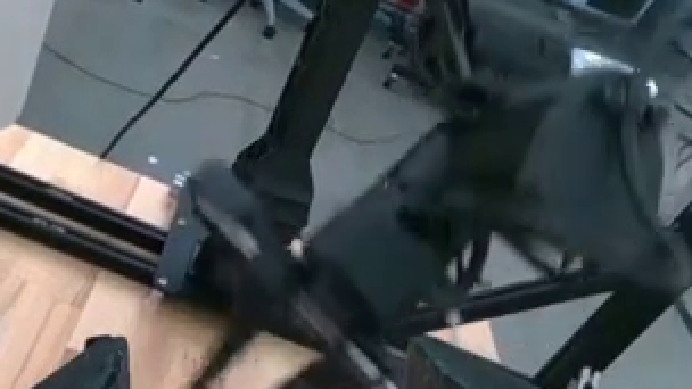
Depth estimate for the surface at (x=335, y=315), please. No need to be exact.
about 35 centimeters
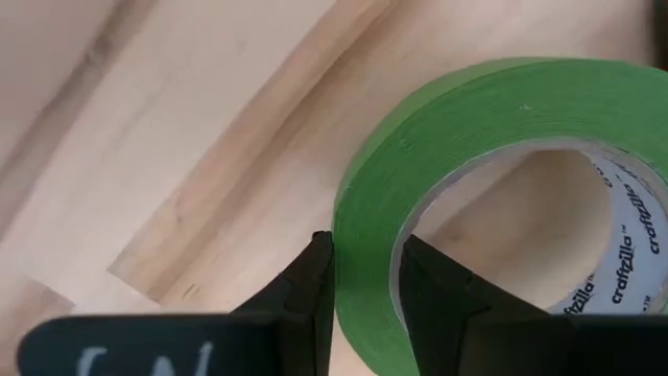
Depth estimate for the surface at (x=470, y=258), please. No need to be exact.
about 16 centimeters
